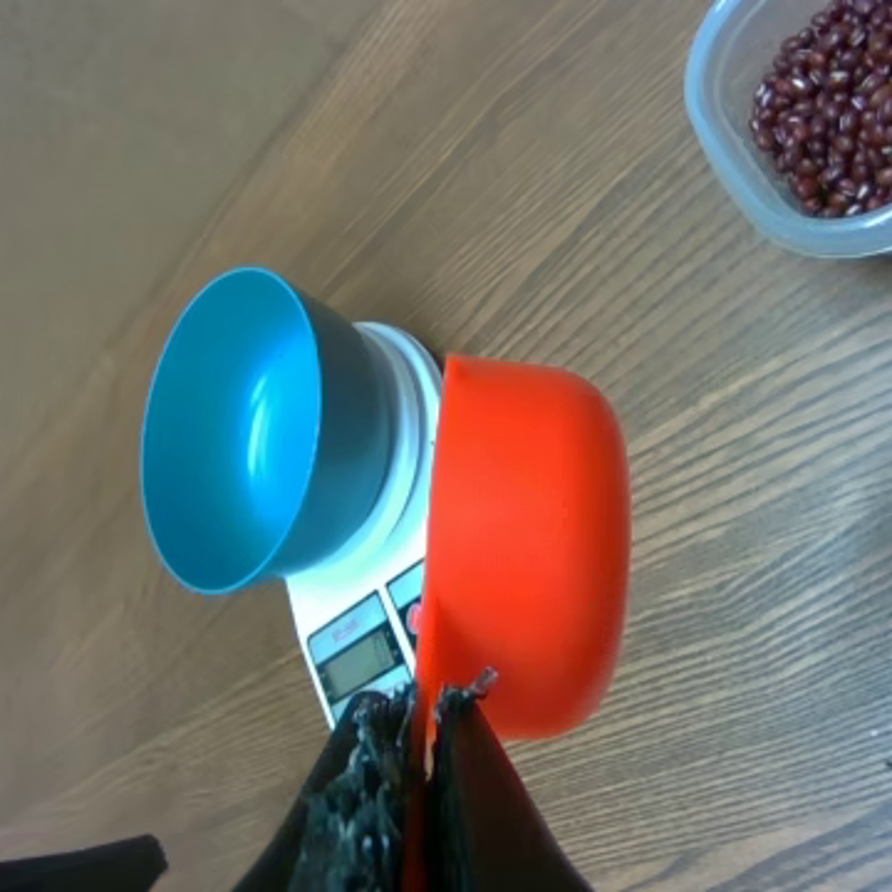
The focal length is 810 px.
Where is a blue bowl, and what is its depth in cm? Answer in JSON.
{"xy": [268, 412], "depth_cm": 48.1}
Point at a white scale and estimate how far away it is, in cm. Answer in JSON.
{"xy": [355, 593], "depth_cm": 43.9}
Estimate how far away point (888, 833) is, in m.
0.27
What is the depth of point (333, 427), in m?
0.36
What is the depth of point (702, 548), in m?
0.33
